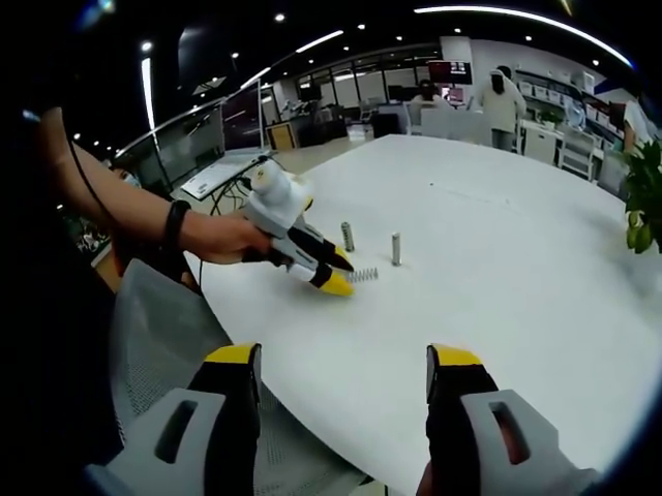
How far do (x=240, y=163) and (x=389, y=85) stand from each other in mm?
5659

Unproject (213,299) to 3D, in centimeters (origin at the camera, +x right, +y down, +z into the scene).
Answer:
(-24.3, 9.1, 36.6)

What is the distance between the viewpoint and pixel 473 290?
27.4cm

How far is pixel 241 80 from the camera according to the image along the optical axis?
13.653ft

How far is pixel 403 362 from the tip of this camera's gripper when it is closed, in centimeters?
13.9

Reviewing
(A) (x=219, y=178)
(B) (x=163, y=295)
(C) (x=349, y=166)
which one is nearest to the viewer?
(B) (x=163, y=295)

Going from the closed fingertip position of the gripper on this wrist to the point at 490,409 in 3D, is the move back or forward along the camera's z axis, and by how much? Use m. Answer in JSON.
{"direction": "back", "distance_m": 0.082}

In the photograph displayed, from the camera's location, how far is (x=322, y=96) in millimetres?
4732

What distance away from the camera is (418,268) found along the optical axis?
0.334m

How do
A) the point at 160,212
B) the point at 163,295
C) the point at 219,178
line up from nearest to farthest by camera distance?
the point at 160,212 → the point at 163,295 → the point at 219,178

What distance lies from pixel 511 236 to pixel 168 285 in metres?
0.673

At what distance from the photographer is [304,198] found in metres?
0.245

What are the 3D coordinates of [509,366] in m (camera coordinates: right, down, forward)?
(0.204, 0.137, 0.176)

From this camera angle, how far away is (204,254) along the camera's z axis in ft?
0.791

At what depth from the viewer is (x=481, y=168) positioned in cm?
59.2

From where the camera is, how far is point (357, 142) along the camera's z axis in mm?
4223

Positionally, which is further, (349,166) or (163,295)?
(349,166)

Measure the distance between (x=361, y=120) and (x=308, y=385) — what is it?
565.1cm

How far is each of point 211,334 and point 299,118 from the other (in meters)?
5.245

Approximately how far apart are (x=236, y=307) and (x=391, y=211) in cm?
37.5

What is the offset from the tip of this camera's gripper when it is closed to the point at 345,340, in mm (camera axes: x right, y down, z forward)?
(4, 51, 139)

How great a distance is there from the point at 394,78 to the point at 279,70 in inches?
122.34

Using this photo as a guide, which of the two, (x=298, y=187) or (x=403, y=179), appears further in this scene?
(x=403, y=179)

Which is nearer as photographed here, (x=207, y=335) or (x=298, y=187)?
(x=298, y=187)

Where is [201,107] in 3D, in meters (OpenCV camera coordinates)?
(-3.744, -3.909, 4.050)

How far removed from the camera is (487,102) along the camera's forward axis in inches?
57.93

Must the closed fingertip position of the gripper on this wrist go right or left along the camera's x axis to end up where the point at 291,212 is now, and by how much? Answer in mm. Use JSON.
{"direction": "left", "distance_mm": 58}
